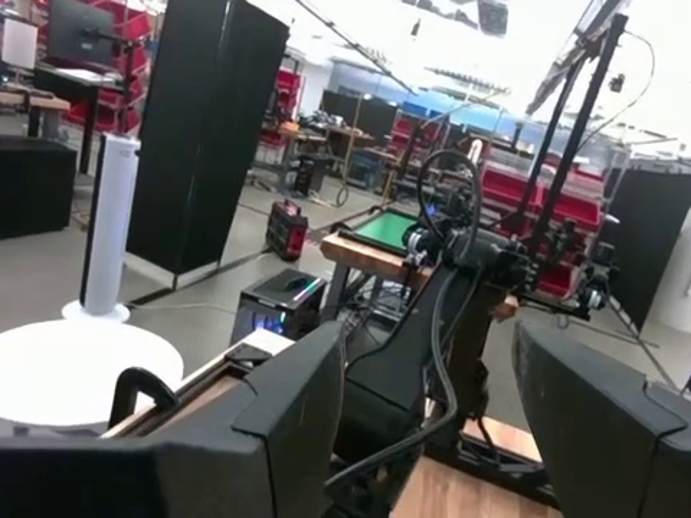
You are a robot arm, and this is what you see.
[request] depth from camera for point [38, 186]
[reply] 329.1cm.
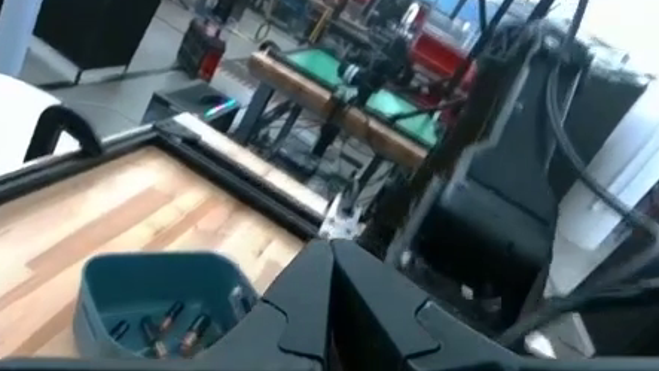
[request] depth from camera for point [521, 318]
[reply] 26.6cm.
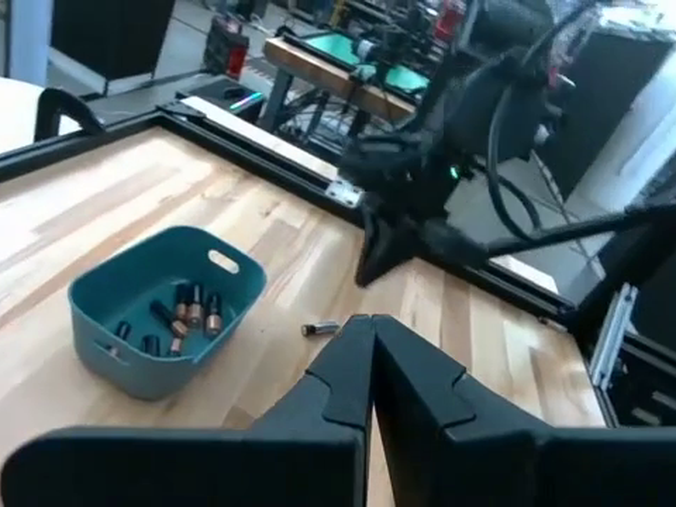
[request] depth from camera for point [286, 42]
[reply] 173.4cm.
